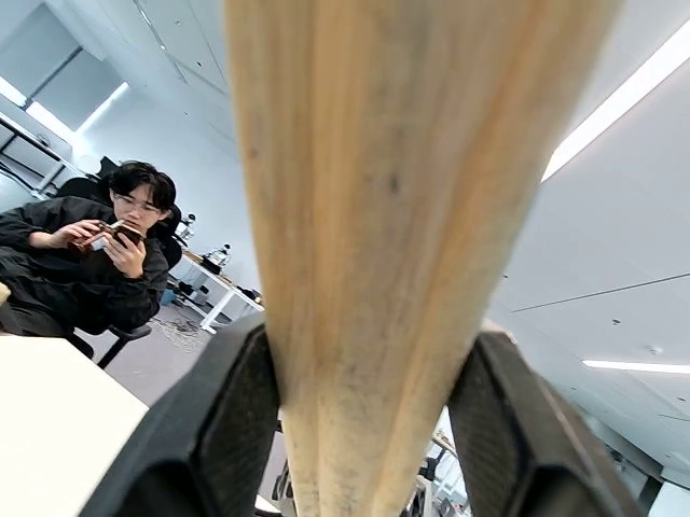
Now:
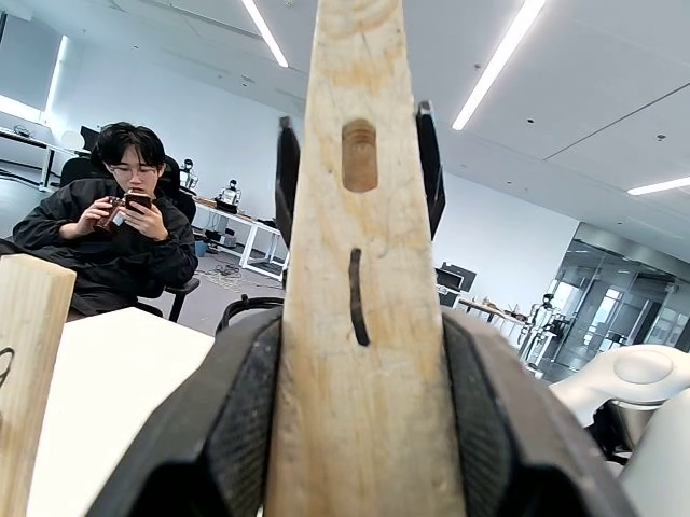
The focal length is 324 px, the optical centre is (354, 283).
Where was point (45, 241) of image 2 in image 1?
[8, 241]
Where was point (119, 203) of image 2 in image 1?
[107, 229]
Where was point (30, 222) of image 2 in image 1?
[3, 219]
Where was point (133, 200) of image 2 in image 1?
[122, 232]
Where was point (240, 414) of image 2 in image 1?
on the gripper
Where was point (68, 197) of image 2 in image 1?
[56, 209]
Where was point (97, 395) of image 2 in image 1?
out of view
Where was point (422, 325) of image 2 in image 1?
moved
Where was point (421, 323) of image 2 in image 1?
moved
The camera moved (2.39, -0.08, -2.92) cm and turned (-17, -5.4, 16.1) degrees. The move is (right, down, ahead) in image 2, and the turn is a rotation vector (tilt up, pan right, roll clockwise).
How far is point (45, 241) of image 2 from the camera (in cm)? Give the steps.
Match in image 1: (8, 241)
Lens distortion: small
With the camera's turn undone = (8, 241) rotated by (17, 5.4, -16.1) degrees = (45, 239)
Disparity in y = 239 - 241 = -2 px, too small to triangulate
Depth ≈ 103.1 cm
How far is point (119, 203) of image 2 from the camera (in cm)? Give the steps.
Match in image 1: (107, 229)
Lens distortion: small
With the camera's turn undone = (107, 229) rotated by (17, 5.4, -16.1) degrees = (120, 200)
Disparity in y = 200 - 203 = -3 px, too small to triangulate
Depth ≈ 102.0 cm
